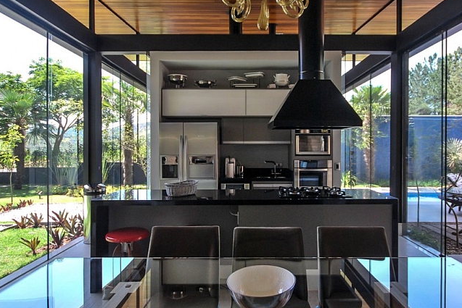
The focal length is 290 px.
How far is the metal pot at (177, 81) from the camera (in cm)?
485.9
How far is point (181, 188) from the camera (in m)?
2.91
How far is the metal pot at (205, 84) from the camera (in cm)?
488.5
